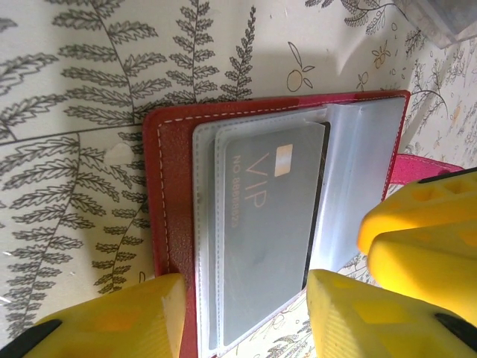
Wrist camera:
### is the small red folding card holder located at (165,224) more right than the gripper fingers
no

